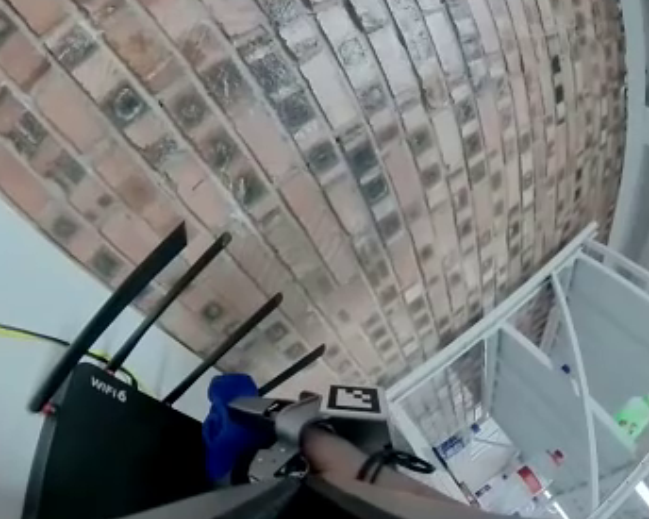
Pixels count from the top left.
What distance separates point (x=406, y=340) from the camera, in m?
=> That's 0.790 meters.
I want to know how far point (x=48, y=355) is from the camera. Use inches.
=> The depth is 8.5 inches.
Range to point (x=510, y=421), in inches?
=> That's 45.0 inches.
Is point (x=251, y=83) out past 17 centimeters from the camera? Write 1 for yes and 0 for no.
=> 1
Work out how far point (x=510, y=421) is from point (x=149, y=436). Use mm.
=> ~1580 millimeters
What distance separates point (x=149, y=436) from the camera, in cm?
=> Somewhere near 22.0 centimeters.
